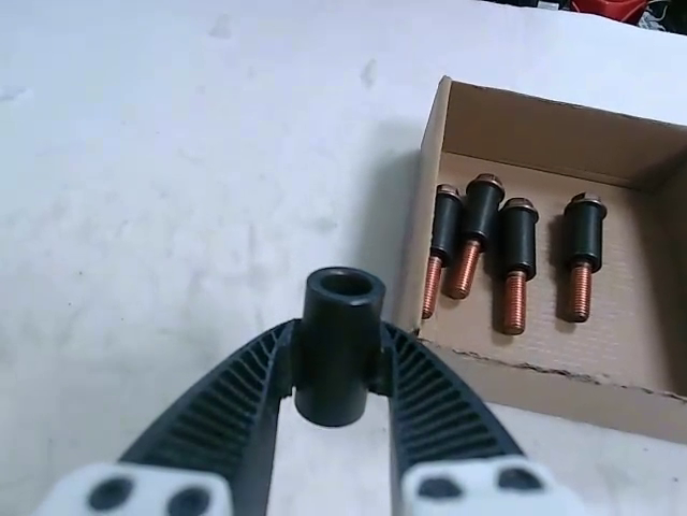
Pixel (572, 71) appears at a camera distance of 0.346 metres.
The black sleeve at (341, 344) has a depth from the camera of 0.120 metres.
Looking through the camera, the cardboard box at (558, 133) is about 0.262 metres away.
The camera's distance to pixel (125, 131) comes out to 0.279 metres.
